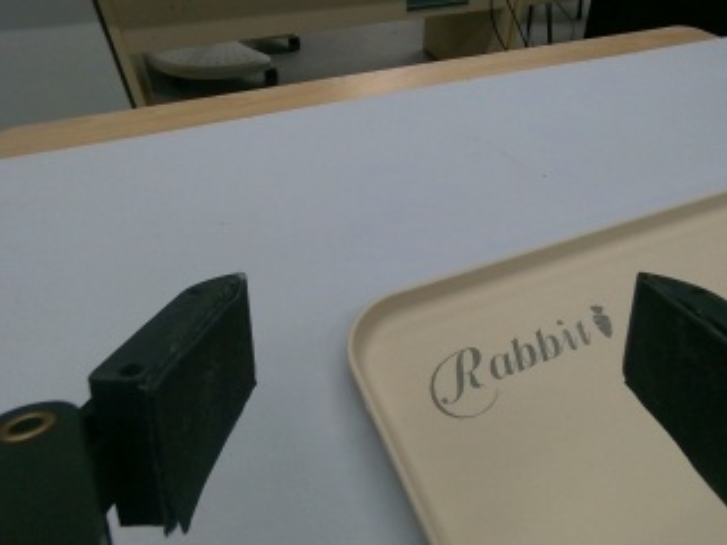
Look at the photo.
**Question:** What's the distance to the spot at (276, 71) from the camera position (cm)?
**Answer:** It's about 187.8 centimeters away.

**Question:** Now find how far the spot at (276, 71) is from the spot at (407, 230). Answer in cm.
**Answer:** Approximately 177.9 centimeters.

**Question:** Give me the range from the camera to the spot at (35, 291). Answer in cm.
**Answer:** The depth is 26.9 centimeters.

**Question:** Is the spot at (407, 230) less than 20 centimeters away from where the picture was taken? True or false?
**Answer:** false

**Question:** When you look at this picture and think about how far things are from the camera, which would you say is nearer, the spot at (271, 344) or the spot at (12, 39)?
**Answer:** It looks like the spot at (271, 344) is nearer.

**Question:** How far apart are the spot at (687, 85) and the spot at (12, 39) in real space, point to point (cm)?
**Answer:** Around 132.4 centimeters.

